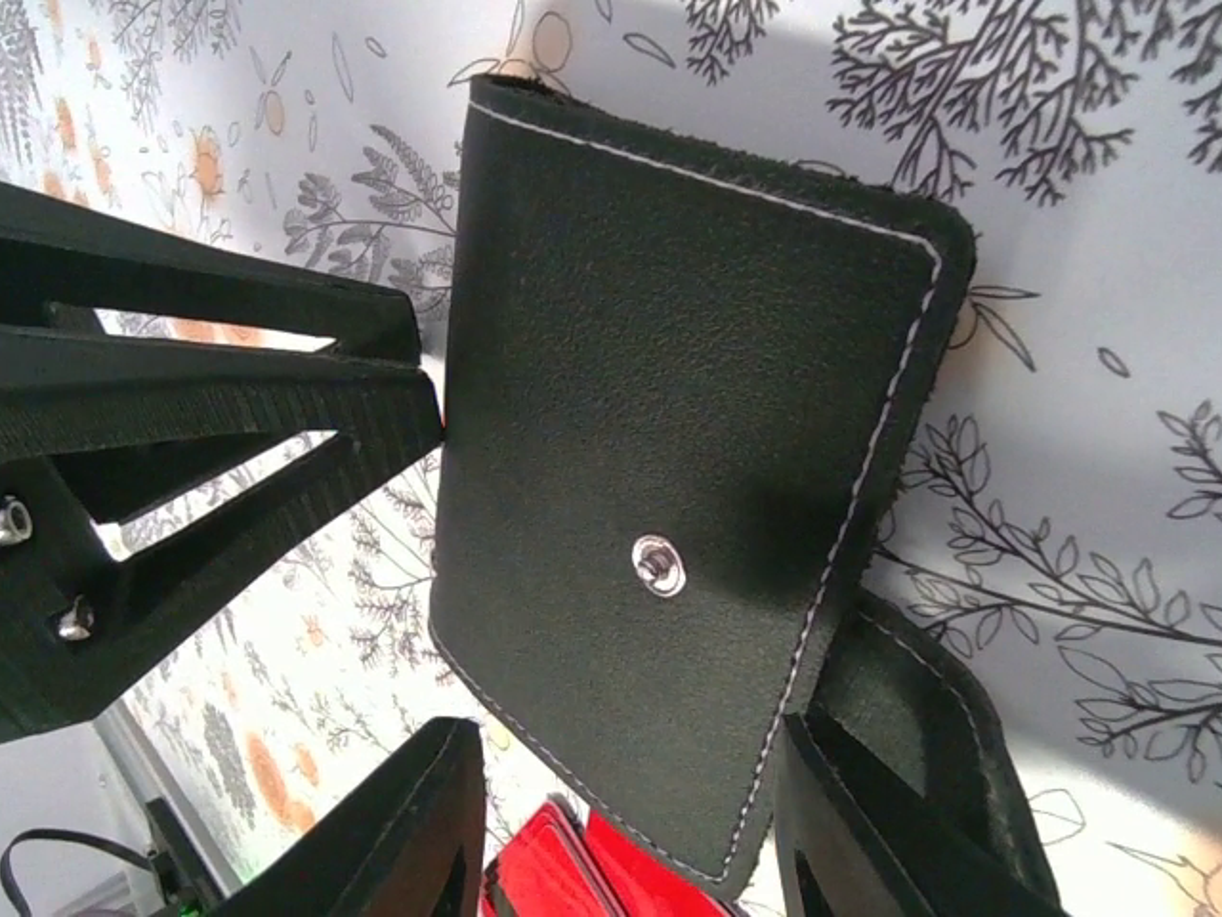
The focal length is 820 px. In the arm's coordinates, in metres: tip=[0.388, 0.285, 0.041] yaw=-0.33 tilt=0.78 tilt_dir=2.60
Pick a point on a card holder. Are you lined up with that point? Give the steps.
Card holder: pixel (707, 295)
Where the gripper would land if lowered straight down: (736, 696)
Gap right in the image: about -0.003 m
Gap up in the image: about 0.052 m
Image right, in the arm's axes = (cos(yaw), sin(yaw)) = (cos(-0.33), sin(-0.33)) = (0.946, -0.324)
Image up, in the arm's axes = (-sin(yaw), cos(yaw)) = (0.324, 0.946)
Move = gap right * image right + gap up * image up = -0.003 * (0.946, -0.324) + 0.052 * (0.324, 0.946) = (0.014, 0.050) m
Target = tip + move = (0.388, 0.285) + (0.014, 0.050) = (0.402, 0.335) m
Length of the move = sqrt(0.014^2 + 0.050^2) = 0.052 m
Lined up (within 0.02 m)? 0.052 >= 0.02, so no
